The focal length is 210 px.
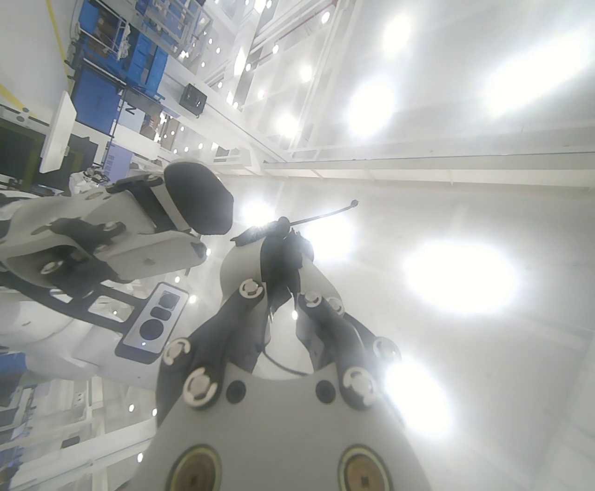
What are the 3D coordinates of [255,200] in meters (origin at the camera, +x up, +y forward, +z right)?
(1.250, 5.979, -0.876)

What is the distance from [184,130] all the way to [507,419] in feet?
29.950

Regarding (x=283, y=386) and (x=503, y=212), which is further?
(x=503, y=212)

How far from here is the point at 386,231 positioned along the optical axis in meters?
4.272

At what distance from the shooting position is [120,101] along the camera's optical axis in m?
4.304

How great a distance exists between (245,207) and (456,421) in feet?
20.243

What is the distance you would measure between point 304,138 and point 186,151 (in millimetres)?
3721

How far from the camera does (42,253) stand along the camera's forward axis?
0.378ft

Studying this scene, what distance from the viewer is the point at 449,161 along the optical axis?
12.273ft

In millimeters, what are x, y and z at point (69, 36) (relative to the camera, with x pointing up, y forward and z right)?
(3330, 3318, -3475)

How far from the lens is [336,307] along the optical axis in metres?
0.093

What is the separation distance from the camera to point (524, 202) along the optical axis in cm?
333.9

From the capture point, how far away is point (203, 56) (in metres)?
5.137

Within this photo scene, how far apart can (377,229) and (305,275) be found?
184.24 inches

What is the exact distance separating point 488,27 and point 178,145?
7.285 metres

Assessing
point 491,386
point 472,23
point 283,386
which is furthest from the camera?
point 472,23

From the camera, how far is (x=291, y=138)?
5.434 meters

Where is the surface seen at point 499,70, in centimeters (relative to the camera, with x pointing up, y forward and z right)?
(287.3, 343.4, 353.0)

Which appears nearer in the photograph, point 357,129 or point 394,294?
point 394,294

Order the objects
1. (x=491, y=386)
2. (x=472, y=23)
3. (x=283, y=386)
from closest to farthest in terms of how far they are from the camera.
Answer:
1. (x=283, y=386)
2. (x=491, y=386)
3. (x=472, y=23)

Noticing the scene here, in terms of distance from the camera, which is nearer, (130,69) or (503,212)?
(503,212)

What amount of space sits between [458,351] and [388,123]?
14.529 feet

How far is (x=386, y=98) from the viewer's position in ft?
14.230
